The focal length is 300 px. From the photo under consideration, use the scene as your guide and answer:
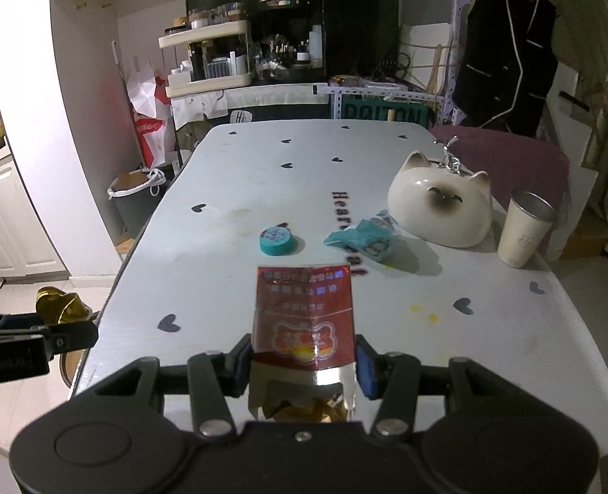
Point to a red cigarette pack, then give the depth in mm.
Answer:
(305, 318), 137 mm

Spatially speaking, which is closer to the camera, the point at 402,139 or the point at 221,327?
the point at 221,327

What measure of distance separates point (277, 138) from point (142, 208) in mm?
749

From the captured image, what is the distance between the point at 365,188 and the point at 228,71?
0.750 m

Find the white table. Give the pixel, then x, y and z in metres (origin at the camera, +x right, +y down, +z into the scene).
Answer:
(227,269), at (-0.104, 0.030, 0.401)

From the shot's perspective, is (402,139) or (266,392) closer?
(266,392)

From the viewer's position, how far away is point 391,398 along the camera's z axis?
6.5 centimetres

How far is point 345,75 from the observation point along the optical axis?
3.371ft

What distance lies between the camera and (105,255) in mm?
1264

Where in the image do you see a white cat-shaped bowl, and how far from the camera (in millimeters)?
(442,206), 400 millimeters

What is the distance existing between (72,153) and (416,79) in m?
1.432

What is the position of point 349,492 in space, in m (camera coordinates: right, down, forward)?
(0.007, 0.040, 0.037)

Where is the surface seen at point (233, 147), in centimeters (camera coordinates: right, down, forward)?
(-18.4, -26.4, 75.3)

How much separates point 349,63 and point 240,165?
2.667 feet

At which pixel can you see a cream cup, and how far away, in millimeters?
(525, 233), 351 millimeters

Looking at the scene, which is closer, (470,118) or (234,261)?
(234,261)

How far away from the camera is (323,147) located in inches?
28.85

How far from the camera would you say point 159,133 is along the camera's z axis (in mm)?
1123

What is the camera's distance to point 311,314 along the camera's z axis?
0.139 meters

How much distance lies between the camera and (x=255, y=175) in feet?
2.028

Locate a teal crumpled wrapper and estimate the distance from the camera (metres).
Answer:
(363, 239), 0.354 metres

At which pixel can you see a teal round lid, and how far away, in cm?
(276, 240), 42.1 cm

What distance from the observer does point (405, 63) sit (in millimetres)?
1126
